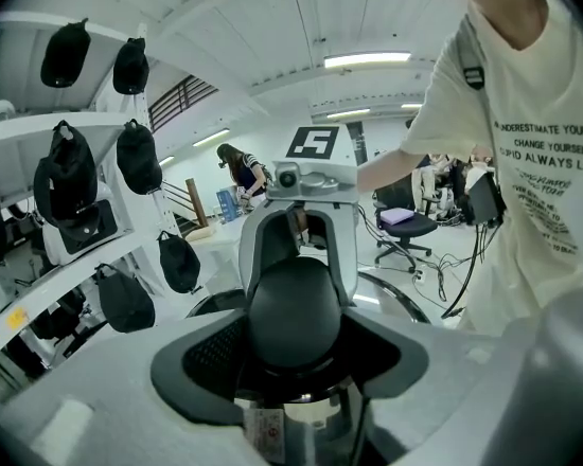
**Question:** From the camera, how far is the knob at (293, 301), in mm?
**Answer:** 104

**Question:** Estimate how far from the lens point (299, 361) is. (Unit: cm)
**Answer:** 7.5

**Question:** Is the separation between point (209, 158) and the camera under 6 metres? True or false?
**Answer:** True

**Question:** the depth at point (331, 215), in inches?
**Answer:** 5.8

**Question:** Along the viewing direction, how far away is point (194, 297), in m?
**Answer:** 0.670

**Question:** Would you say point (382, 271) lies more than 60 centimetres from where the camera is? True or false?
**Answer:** True

